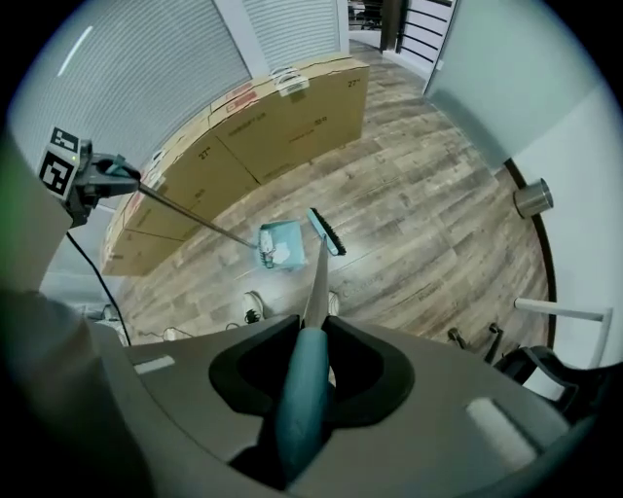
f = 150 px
Operator: How far is the point at (332, 246) from where the picture was taken, in m?
Robot: 0.675 m
Operator: Could you estimate how far the point at (281, 281) is from the camera, in m?
Robot: 0.730 m
Operator: Looking at this photo, is the point at (401, 295) or the point at (274, 213) farther from where the picture was taken?
Robot: the point at (274, 213)
